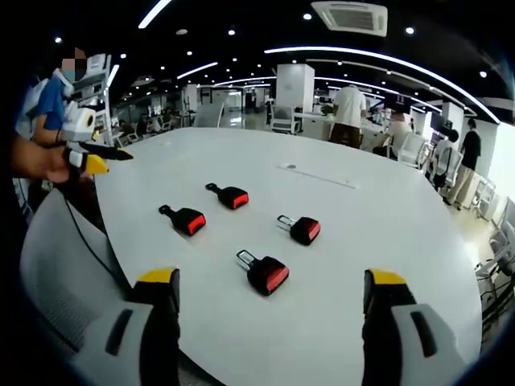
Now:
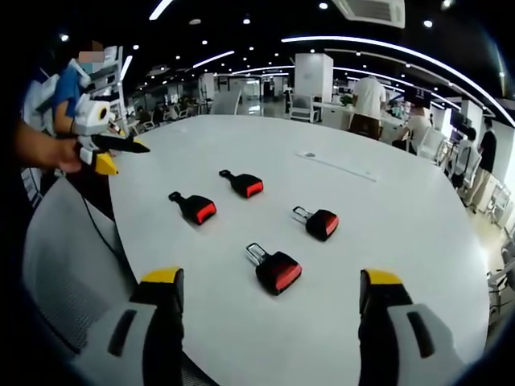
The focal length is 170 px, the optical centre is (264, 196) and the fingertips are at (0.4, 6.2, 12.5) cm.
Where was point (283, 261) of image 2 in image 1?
[272, 265]
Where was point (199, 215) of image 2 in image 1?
[191, 227]
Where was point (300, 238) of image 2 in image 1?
[285, 244]
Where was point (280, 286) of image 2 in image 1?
[270, 287]
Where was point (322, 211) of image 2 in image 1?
[304, 218]
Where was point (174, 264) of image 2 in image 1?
[169, 266]
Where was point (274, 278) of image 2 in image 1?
[264, 280]
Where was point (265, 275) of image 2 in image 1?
[255, 278]
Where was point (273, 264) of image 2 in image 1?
[262, 268]
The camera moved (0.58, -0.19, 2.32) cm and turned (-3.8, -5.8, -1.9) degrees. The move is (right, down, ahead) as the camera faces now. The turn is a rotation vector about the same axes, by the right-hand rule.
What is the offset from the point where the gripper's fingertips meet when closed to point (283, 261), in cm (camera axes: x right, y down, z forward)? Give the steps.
Same point in image 1: (272, 265)
Lens distortion: small
With the camera's turn undone = (272, 265) rotated by (3.8, 5.8, 1.9) degrees = (287, 253)
Shift in y = 253 − 261 = -8 px, too small to triangulate
Depth ≈ 21.4 cm
Right of the camera ≈ 2.5 cm
Down from the camera ≈ 8.7 cm
From the fingertips = (right, down, depth) − fingertips = (2.5, 8.7, 21.4) − (0.4, 6.2, 12.5) = (2.1, 2.5, 8.9) cm
Between the fingers? no
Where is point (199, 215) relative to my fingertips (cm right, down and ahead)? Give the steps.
Same point in image 1: (191, 227)
Lens distortion: too large to triangulate
Depth ≈ 29.5 cm
Right of the camera ≈ -11.9 cm
Down from the camera ≈ 3.6 cm
From the fingertips = (right, down, depth) − fingertips = (-11.9, 3.6, 29.5) − (0.4, 6.2, 12.5) = (-12.3, -2.6, 17.0) cm
Between the fingers? no
